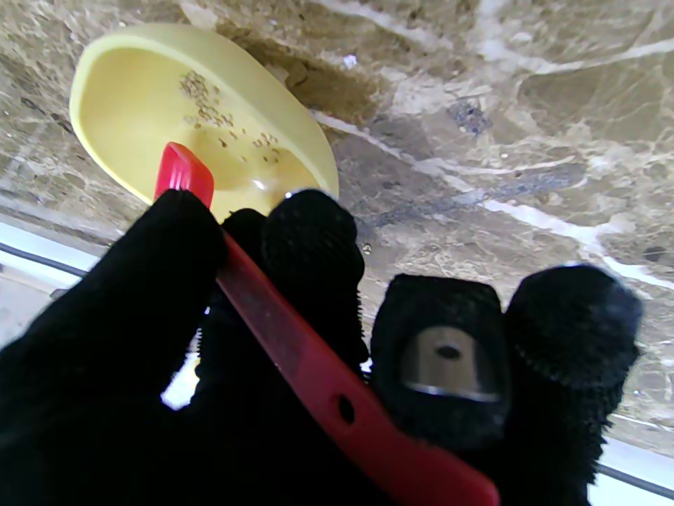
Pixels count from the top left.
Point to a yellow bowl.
(191, 119)
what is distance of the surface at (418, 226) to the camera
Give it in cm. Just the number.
19.3
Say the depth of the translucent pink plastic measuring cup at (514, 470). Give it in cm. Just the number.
Translucent pink plastic measuring cup not found.
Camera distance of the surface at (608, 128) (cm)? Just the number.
12.4
